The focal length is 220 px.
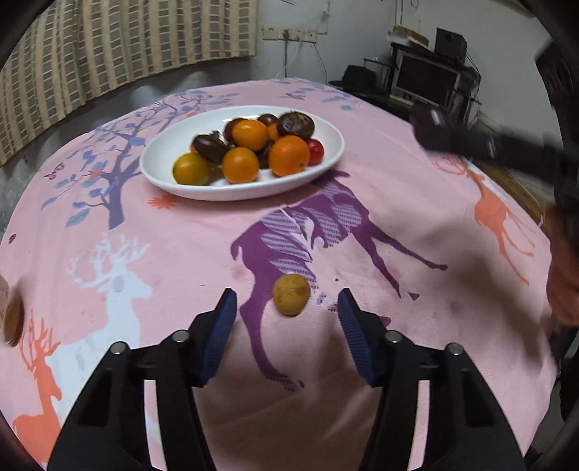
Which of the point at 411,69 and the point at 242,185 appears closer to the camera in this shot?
the point at 242,185

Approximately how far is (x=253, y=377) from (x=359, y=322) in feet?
0.240

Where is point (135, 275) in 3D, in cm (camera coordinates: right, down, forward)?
(-12.4, 3.0, 15.1)

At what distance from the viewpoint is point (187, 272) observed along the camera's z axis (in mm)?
157

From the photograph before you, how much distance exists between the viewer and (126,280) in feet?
0.480

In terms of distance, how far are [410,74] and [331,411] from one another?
5.450 feet

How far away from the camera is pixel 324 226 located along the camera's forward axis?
18.7 cm

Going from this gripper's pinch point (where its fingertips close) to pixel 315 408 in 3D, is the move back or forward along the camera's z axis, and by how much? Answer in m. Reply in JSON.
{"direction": "back", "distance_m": 0.032}

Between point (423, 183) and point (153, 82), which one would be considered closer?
point (423, 183)

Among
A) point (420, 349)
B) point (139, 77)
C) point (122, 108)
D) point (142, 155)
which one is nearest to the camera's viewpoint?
point (420, 349)

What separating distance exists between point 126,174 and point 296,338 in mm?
299

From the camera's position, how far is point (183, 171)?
0.184 m

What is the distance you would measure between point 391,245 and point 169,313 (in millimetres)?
187

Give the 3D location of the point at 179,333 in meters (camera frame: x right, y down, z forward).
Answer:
(-0.041, 0.037, 0.073)

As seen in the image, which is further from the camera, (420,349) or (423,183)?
(423,183)

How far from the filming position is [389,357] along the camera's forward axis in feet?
0.217

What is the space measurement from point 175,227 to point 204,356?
146 millimetres

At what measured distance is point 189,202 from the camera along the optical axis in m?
0.205

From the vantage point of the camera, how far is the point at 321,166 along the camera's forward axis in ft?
0.636

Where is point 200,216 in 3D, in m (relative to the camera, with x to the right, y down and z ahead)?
(-0.079, -0.020, 0.192)

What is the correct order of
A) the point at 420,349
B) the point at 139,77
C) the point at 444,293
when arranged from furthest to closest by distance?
the point at 139,77 → the point at 444,293 → the point at 420,349

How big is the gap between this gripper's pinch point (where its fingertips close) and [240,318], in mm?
36

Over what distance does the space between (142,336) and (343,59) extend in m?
1.581

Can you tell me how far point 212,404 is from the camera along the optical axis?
97mm

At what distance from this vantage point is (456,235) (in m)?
0.190

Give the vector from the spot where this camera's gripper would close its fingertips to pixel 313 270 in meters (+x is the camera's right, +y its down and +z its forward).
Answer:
(0.021, -0.011, 0.033)

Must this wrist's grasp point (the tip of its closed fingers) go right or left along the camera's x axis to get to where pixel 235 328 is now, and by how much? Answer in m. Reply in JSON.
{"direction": "left", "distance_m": 0.033}
